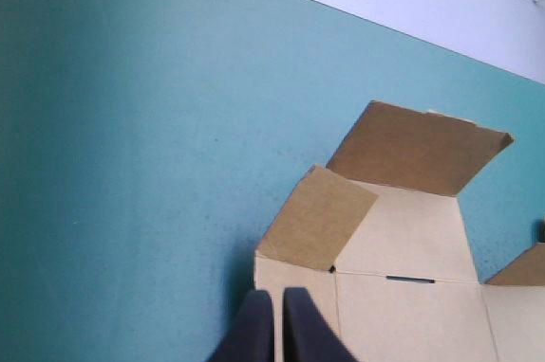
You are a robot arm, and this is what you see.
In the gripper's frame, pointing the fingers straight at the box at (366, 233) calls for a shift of 9.5 cm to the right and 12.6 cm down.
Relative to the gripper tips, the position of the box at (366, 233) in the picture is higher.
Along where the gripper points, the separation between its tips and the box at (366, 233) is 32.5 cm.
